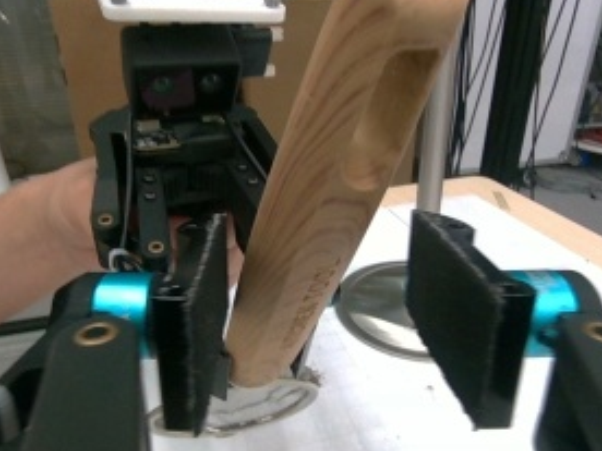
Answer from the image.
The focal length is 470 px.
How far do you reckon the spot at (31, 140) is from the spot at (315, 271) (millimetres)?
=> 2765 mm
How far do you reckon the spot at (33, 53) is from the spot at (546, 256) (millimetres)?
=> 2520 mm
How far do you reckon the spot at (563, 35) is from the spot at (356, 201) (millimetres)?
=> 2597 mm
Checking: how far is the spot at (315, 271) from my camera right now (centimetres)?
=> It's about 11.5 cm away.
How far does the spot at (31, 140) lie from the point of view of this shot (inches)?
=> Looks like 95.6 in.
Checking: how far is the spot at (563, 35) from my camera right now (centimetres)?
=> 223.9 cm.
